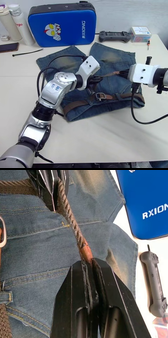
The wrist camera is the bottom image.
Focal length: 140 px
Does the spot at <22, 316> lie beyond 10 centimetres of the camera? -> Yes.
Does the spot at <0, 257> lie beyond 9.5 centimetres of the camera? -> Yes.
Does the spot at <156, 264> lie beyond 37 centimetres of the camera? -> Yes.
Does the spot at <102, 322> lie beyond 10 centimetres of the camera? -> No.
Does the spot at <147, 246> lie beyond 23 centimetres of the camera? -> Yes.
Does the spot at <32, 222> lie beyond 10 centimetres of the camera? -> Yes.
